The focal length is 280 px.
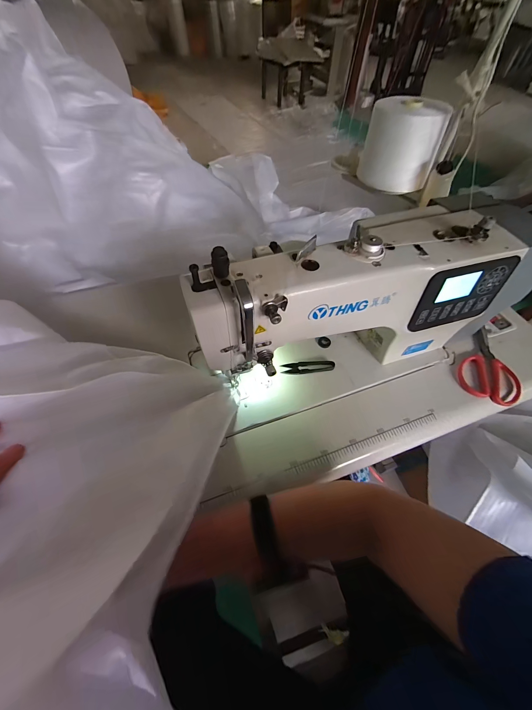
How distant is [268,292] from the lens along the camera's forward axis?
1.009 ft

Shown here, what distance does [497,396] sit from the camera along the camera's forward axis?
0.499m

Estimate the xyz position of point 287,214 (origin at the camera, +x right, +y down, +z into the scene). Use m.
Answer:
(0.156, -1.016, 2.039)

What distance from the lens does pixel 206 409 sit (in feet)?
1.329

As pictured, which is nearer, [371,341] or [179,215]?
[371,341]

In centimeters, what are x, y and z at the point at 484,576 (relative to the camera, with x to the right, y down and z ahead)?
(17.9, 18.1, 23.0)

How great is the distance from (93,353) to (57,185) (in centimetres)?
52.4

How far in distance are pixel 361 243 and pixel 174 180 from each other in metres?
0.676

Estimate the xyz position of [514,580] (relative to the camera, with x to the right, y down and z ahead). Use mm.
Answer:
(188, 171, 213)

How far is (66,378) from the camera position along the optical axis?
15.33 inches

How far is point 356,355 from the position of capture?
1.798 ft

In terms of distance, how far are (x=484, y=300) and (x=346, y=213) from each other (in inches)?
63.73

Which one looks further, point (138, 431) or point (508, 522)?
point (508, 522)

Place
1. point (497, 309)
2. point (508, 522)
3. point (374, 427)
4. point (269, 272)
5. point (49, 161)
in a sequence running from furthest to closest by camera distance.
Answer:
point (49, 161) > point (497, 309) > point (508, 522) > point (374, 427) > point (269, 272)

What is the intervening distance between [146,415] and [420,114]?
831 mm

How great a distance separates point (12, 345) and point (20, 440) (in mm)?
139

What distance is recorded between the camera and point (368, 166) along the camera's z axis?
0.715 m

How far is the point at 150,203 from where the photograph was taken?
76.8 centimetres

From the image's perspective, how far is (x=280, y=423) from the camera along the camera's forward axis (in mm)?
457

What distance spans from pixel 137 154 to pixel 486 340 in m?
0.951

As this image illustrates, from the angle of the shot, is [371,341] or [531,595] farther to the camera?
[371,341]

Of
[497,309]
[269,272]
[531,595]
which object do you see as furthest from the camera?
[497,309]

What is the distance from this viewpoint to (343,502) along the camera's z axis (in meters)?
0.304
